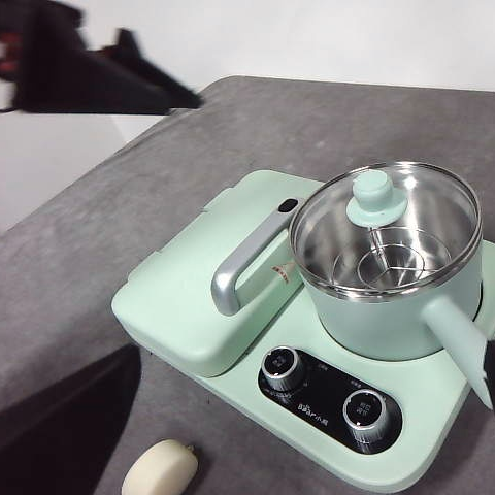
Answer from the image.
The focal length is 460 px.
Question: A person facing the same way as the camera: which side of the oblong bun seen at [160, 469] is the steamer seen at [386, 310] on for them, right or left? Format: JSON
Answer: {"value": "right"}

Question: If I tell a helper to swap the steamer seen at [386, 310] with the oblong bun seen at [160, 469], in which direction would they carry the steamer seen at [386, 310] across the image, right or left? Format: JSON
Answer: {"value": "left"}

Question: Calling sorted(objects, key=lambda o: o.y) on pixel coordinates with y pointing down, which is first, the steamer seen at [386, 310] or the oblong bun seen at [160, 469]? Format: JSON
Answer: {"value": "the steamer"}

